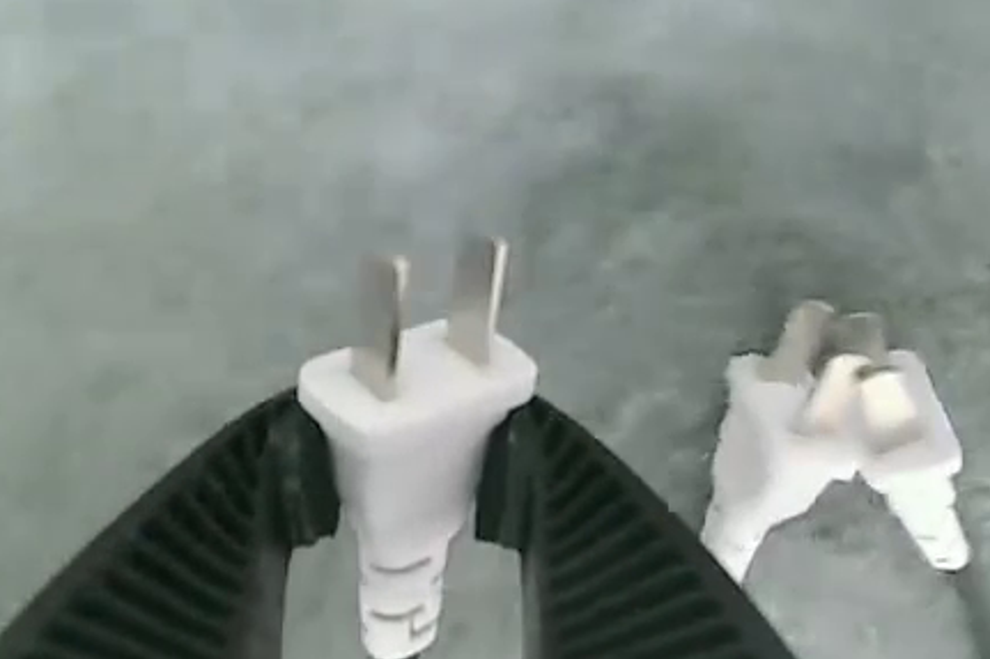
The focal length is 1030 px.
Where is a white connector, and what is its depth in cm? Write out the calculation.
Location: (798, 432)
Endpoints: (719, 443), (951, 431)
Size in the image = √((951 - 719)² + (443 - 431)²) = 232 px
Real size ≈ 3.4 cm
Depth = focal length · real size / size in the image = 1030 · 3.4 / 232 = 15.1 cm
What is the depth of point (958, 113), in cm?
15.4
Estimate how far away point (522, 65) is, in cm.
14.6
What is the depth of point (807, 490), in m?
0.158
